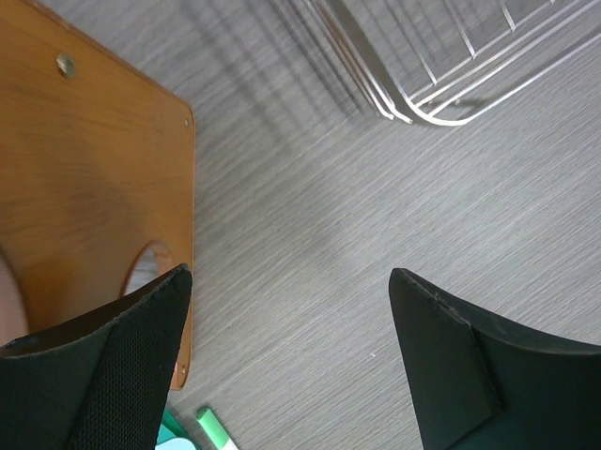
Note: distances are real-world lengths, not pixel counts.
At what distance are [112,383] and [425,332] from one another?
0.085m

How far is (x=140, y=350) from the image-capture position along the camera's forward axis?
99 millimetres

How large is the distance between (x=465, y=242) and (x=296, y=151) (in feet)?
0.466

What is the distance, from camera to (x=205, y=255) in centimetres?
26.4

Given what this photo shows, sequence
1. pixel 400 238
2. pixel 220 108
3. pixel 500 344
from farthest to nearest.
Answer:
1. pixel 400 238
2. pixel 220 108
3. pixel 500 344

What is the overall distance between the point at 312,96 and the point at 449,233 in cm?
14.0

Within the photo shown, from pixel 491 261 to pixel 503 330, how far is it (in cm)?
21.8

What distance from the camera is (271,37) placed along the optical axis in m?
0.243

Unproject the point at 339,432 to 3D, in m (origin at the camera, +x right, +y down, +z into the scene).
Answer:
(0.030, 0.165, 0.293)

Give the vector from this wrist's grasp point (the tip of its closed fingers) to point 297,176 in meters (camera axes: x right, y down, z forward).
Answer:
(0.000, -0.053, 0.109)

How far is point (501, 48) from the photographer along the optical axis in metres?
0.252

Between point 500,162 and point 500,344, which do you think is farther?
point 500,162

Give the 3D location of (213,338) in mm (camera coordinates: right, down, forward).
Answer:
(-65, 84, 274)

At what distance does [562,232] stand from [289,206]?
208 mm

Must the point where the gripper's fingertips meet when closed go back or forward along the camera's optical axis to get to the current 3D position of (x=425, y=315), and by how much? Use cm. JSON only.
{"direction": "back", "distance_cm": 3.9}

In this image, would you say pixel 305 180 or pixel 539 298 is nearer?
pixel 305 180

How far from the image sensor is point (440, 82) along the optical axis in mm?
254

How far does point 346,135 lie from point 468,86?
91 mm

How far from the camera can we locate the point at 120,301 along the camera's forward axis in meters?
0.103

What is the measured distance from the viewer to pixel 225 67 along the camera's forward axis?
0.244m

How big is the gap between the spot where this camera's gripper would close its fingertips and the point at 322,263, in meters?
0.122

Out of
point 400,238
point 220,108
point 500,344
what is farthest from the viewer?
point 400,238

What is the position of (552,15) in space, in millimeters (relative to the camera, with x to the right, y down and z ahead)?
(172, -145, 250)

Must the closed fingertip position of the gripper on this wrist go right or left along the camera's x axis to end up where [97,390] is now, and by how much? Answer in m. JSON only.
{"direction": "left", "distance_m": 0.040}

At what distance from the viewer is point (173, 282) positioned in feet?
0.416

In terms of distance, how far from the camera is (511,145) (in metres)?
0.264
